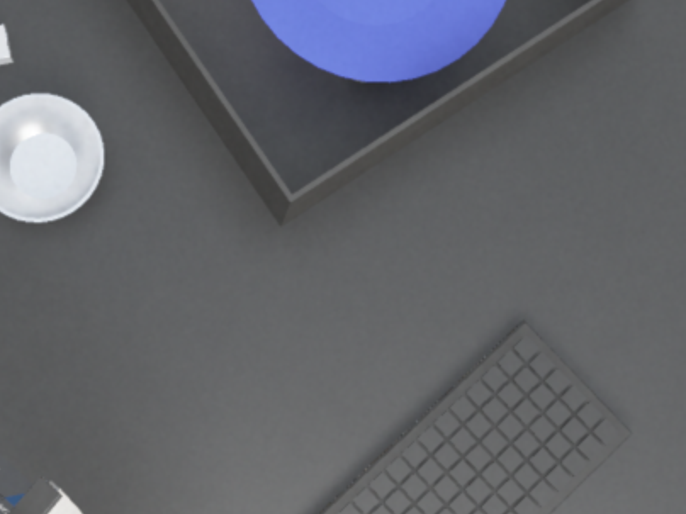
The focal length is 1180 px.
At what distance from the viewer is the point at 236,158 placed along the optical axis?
3.411 ft

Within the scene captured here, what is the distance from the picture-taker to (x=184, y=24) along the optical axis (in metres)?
1.063

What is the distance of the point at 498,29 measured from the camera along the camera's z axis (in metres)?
1.096

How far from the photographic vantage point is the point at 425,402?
104.3 cm

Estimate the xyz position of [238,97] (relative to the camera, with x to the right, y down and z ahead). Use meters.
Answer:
(-0.094, -0.145, 1.059)

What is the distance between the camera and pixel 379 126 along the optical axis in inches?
42.15

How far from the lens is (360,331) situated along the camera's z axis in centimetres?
104.5

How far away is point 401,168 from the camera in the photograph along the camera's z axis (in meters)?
1.070

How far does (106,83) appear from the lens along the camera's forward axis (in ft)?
3.445

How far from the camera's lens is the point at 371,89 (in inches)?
42.31
